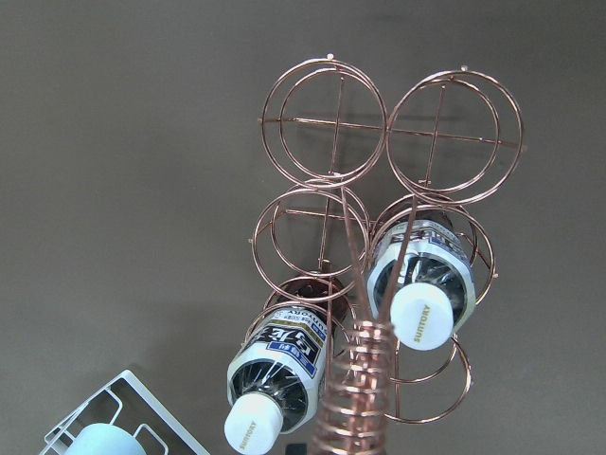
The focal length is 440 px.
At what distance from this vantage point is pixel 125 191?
1.460 feet

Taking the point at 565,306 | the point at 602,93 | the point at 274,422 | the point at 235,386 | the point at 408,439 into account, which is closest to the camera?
the point at 274,422

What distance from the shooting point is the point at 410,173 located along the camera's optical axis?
1.387ft

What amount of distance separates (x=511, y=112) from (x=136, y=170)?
363 mm

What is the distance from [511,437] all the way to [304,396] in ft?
0.971

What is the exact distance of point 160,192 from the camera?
0.443 metres

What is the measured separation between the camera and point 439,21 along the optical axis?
1.292 ft

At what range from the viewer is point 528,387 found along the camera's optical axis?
0.458 m

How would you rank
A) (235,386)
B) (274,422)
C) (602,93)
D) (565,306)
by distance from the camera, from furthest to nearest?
(565,306)
(602,93)
(235,386)
(274,422)

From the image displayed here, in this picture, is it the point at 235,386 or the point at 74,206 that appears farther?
the point at 74,206

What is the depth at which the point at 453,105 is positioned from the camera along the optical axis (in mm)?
408

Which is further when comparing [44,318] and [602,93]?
[44,318]

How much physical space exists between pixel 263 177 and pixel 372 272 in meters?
0.173

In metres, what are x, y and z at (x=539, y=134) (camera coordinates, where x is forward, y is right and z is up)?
(0.407, 0.218, 0.089)

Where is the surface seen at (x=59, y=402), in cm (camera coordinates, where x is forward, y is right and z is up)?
(50.1, -27.9, -19.6)

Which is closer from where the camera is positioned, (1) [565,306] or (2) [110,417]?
(1) [565,306]

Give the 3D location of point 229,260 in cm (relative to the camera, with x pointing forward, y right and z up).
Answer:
(45.3, -7.6, -3.1)

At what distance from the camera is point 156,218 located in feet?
1.472

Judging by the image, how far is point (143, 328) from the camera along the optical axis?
1.557 feet

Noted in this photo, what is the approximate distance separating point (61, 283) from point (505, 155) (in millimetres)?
470

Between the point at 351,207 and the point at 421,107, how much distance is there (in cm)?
11.3

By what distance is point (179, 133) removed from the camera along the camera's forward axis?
0.429 metres

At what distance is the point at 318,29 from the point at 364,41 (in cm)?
4.3
